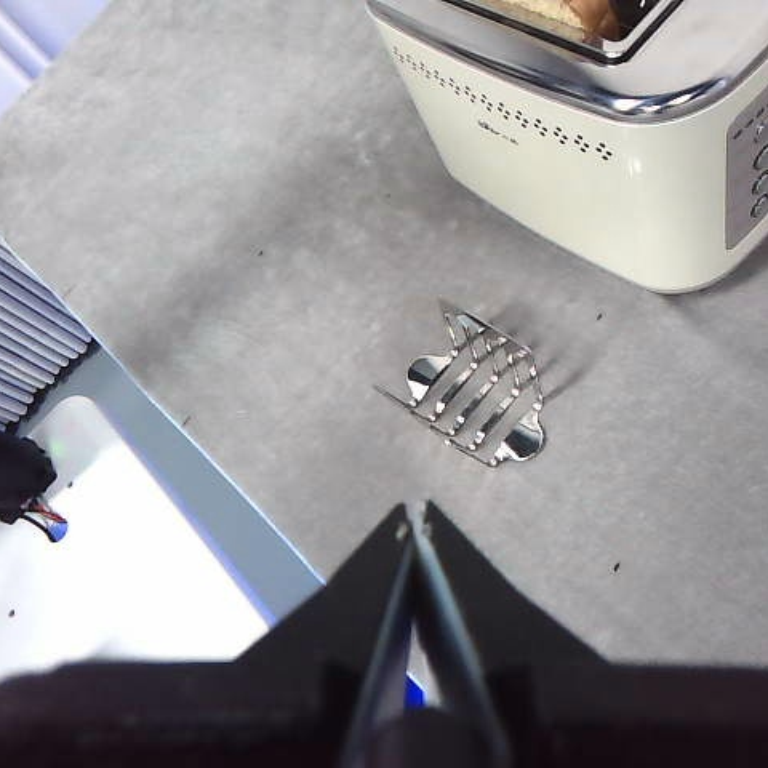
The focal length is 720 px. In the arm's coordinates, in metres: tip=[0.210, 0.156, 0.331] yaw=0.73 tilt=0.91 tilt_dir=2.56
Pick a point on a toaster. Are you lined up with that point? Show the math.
Toaster: at (653, 143)
Spot straight below the gripper: (589, 710)
Offset right in the image ≈ 0.068 m
Offset up in the image ≈ 0.224 m
Image right, in the arm's axes = (cos(yaw), sin(yaw)) = (cos(0.73), sin(0.73)) = (0.745, 0.667)
Image up, in the arm's axes = (-sin(yaw), cos(yaw)) = (-0.667, 0.745)
Move = offset right × image right + offset up × image up = 0.068 × (0.745, 0.667) + 0.224 × (-0.667, 0.745) = (-0.099, 0.212) m
Goal = tip + move = (0.210, 0.156) + (-0.099, 0.212) = (0.111, 0.368) m
Length of the move = √((-0.099)² + 0.212²) = 0.234 m
Lined up (within 0.02 m)? 0.234 ≥ 0.02, so no
